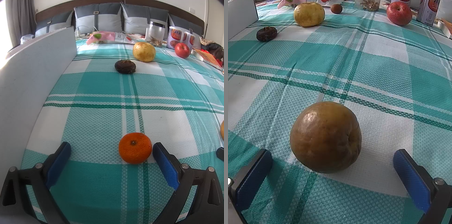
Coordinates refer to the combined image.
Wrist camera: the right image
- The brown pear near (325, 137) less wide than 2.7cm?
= No.
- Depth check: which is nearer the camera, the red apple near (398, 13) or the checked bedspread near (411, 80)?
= checked bedspread
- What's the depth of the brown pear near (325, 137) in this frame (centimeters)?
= 7
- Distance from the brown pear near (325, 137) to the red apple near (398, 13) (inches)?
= 13
